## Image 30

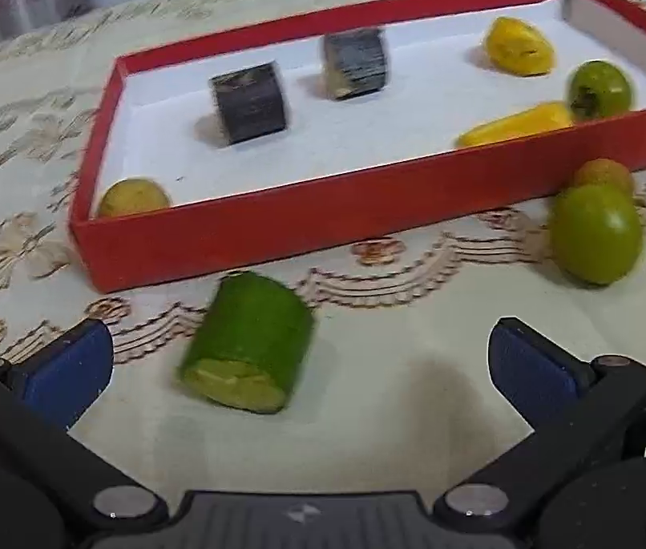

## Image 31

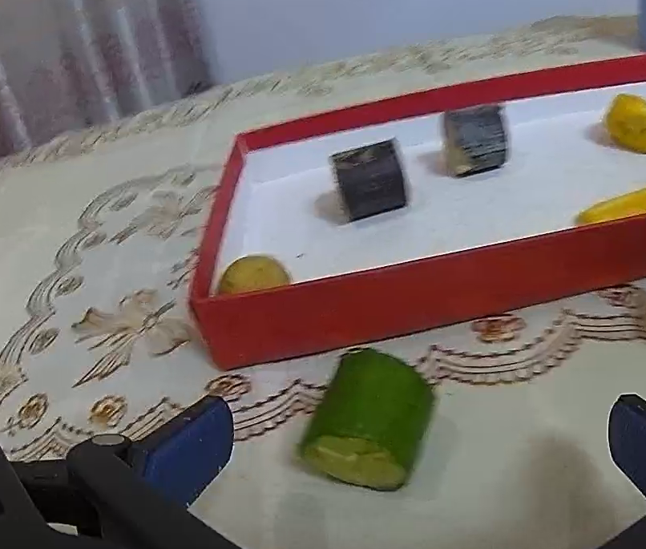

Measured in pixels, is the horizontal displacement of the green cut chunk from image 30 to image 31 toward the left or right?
Right.

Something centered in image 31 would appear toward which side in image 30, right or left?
Left.

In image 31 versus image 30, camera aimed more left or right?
Left.

